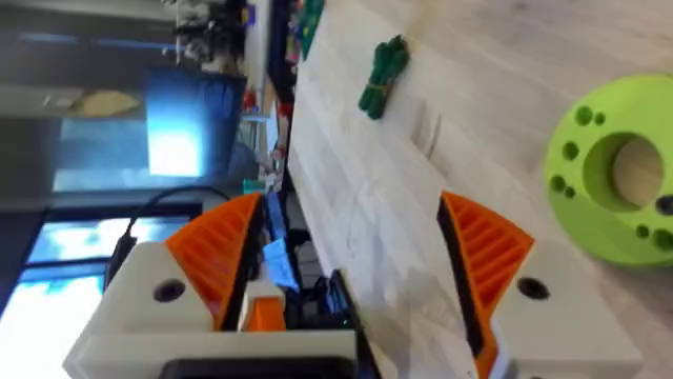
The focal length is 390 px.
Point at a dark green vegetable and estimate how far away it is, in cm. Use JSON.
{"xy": [383, 73], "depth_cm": 42.0}
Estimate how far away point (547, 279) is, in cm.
10.4
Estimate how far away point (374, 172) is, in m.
0.498
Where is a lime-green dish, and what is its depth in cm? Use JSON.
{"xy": [620, 195], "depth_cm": 20.0}
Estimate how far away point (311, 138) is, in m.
0.790
